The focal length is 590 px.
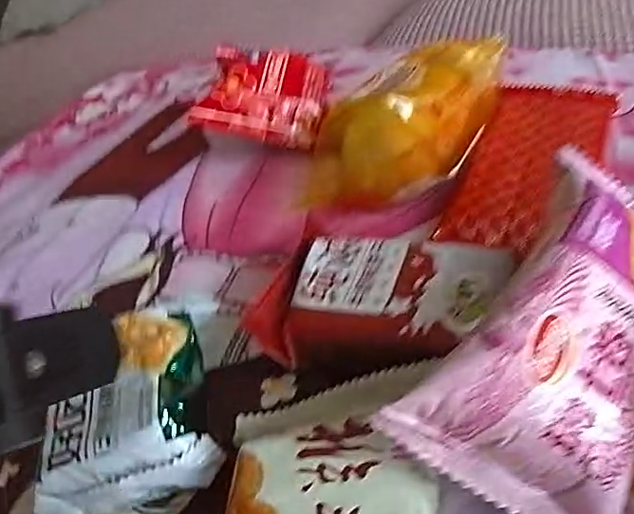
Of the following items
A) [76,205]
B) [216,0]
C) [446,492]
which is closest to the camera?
[446,492]

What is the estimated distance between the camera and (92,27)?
812 mm

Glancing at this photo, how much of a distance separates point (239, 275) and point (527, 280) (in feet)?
0.417

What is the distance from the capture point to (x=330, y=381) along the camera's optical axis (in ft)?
0.580

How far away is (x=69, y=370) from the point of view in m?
0.117

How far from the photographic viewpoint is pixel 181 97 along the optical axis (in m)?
0.387

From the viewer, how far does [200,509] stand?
0.518 feet

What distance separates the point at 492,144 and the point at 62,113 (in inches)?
14.23

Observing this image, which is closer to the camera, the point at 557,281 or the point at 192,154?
the point at 557,281

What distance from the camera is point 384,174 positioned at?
221 millimetres

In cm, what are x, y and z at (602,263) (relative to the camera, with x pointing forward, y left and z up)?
(12.9, -6.8, 0.0)

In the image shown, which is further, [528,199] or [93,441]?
[528,199]

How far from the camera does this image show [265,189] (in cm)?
26.5

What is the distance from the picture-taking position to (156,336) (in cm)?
18.5

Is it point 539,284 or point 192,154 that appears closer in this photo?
point 539,284

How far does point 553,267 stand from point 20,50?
111.1 centimetres

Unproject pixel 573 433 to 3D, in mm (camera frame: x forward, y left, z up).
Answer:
(111, -54, -37)

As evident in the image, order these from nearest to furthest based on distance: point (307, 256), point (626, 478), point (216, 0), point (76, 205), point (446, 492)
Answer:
point (626, 478) < point (446, 492) < point (307, 256) < point (76, 205) < point (216, 0)

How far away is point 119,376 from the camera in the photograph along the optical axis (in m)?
0.174

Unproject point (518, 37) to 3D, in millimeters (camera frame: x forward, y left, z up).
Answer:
(363, -130, 155)

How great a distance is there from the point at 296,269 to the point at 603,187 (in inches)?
3.84

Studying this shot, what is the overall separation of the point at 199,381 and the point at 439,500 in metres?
0.087

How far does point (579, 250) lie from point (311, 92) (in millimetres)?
179
